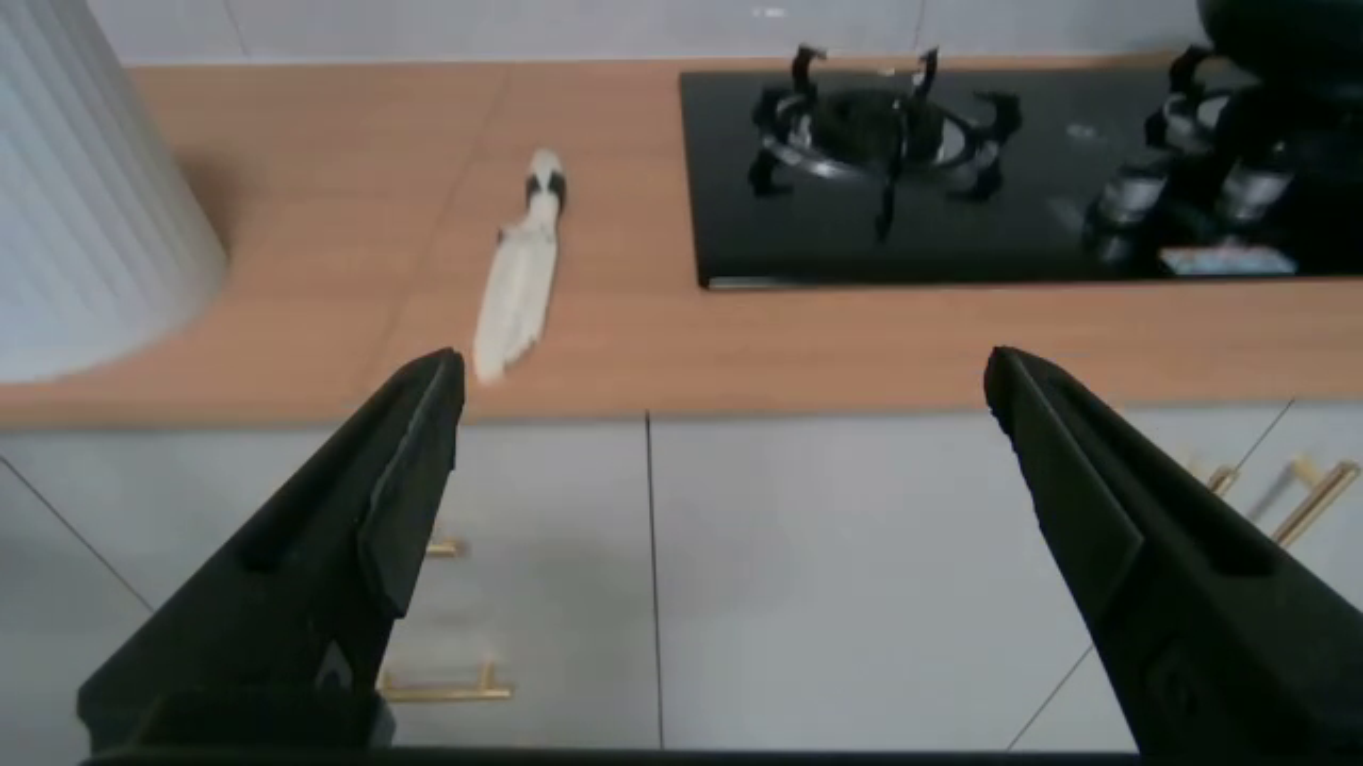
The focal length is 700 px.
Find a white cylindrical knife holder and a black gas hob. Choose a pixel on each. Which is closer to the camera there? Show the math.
White cylindrical knife holder: at (79, 196), depth ~ 35.2 cm
Black gas hob: at (961, 147), depth ~ 59.9 cm
Comparison: 35.2 < 59.9
Closer: white cylindrical knife holder
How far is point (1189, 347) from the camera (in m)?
0.440
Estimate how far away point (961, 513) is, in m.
0.498
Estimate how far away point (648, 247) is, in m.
0.496
